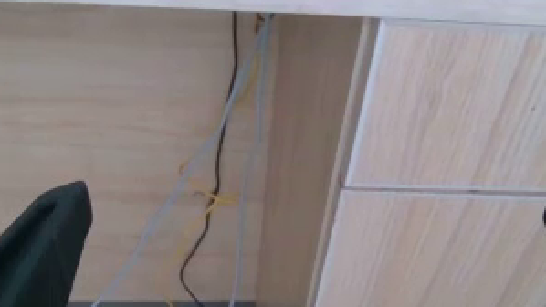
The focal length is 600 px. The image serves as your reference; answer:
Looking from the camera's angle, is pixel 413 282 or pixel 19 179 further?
pixel 19 179

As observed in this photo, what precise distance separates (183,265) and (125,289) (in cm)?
15.8

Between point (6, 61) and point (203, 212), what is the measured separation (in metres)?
0.433

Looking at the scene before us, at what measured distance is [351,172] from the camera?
1.435 ft

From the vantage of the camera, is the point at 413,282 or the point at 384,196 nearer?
the point at 384,196

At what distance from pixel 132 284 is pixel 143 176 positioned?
0.319 m

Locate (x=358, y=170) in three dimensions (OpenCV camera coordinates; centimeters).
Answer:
(6.2, 1.3, 43.6)

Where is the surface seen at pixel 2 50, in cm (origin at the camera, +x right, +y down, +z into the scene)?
(-40.5, -15.2, 93.1)

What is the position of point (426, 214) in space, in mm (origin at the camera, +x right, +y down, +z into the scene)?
(118, 48, 459)

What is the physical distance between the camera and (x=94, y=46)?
93.2cm

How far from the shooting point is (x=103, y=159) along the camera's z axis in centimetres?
107.1

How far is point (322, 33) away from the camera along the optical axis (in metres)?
0.513

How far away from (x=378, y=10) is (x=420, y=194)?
0.151 m

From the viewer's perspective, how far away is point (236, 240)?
1.211 meters

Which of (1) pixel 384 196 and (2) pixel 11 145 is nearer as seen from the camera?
(1) pixel 384 196

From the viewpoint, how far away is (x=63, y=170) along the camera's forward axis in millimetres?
1083

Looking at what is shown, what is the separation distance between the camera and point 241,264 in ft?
4.127

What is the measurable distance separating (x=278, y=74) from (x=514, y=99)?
1.639 feet

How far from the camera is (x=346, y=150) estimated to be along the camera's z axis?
433 mm

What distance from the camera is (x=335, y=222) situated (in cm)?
47.0

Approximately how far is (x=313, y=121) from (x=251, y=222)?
2.123 feet

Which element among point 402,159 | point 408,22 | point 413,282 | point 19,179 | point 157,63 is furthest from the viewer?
point 19,179

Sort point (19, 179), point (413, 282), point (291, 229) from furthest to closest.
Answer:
point (19, 179) > point (291, 229) > point (413, 282)
